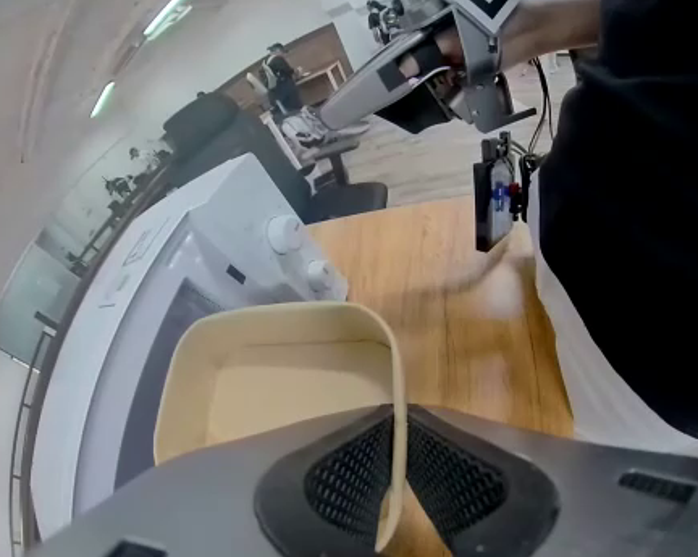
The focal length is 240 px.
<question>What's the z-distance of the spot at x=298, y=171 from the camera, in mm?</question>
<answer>1245</answer>
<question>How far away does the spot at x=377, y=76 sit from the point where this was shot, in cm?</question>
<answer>15.3</answer>
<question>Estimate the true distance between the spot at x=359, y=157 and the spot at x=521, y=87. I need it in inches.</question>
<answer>77.5</answer>
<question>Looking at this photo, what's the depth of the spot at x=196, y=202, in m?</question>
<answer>0.199</answer>
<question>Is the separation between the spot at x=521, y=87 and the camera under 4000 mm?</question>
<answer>yes</answer>
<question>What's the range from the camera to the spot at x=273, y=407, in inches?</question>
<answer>6.3</answer>
